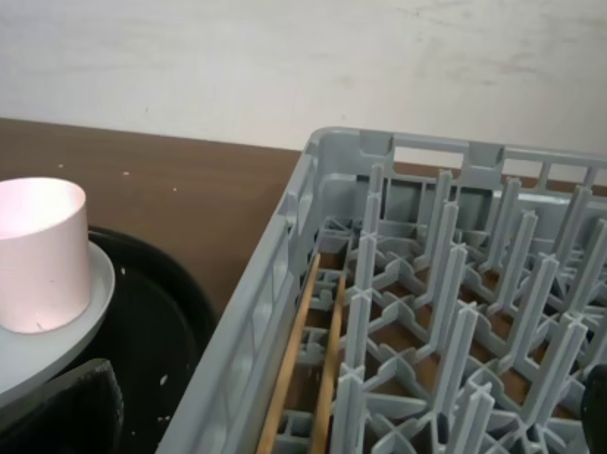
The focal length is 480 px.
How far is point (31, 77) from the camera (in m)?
0.631
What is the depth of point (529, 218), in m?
0.350
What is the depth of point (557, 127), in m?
0.578
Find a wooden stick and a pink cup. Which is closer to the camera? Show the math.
Wooden stick: at (268, 435), depth ≈ 24.8 cm
Pink cup: at (13, 222), depth ≈ 32.0 cm
Compare the depths: 24.8 < 32.0
Answer: wooden stick
